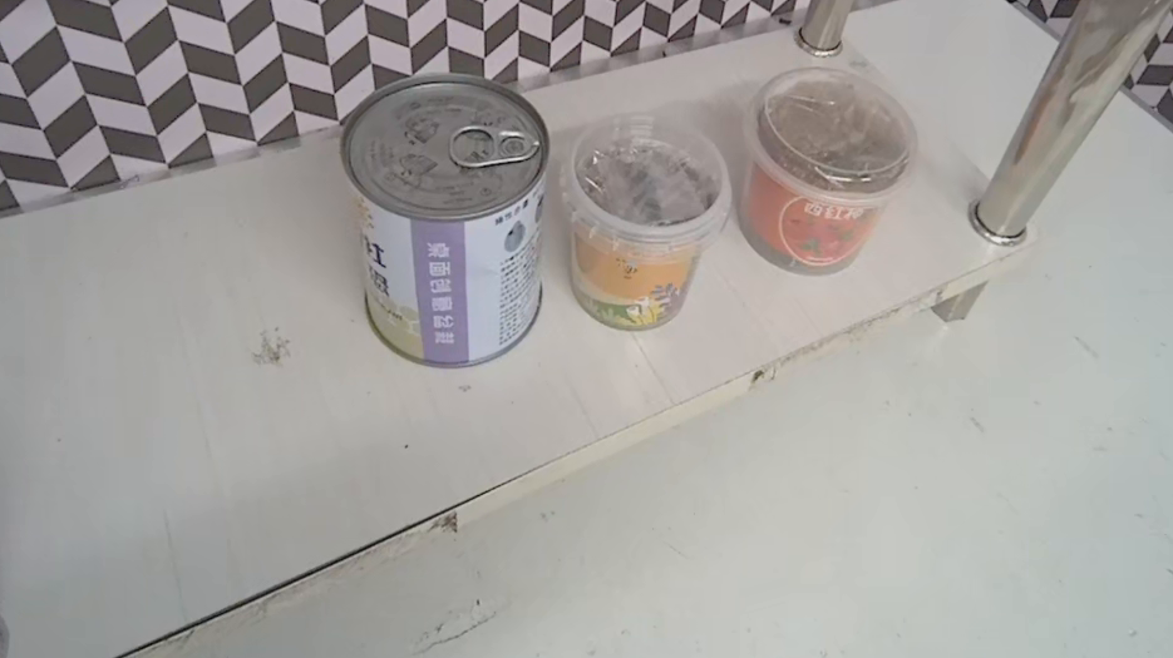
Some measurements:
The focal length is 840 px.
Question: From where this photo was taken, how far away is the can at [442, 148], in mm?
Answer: About 308 millimetres from the camera.

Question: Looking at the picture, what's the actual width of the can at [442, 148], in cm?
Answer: Around 6.5 centimetres across.

